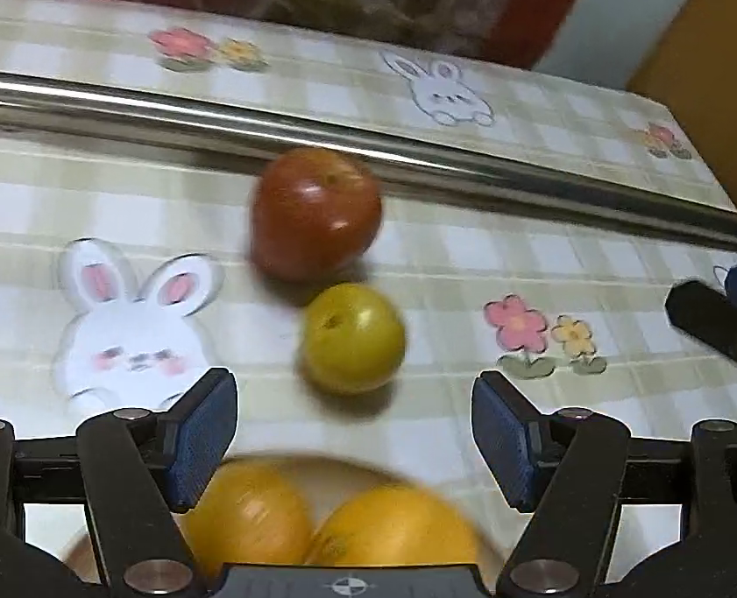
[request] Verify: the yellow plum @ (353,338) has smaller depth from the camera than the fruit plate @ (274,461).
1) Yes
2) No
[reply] 2)
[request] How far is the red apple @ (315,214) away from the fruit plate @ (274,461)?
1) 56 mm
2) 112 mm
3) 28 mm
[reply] 2)
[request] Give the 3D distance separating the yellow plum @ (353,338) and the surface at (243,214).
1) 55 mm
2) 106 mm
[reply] 2)
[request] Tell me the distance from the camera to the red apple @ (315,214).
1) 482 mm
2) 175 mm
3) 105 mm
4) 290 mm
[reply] 4)
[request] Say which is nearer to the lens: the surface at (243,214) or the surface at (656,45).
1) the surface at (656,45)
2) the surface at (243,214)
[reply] 2)
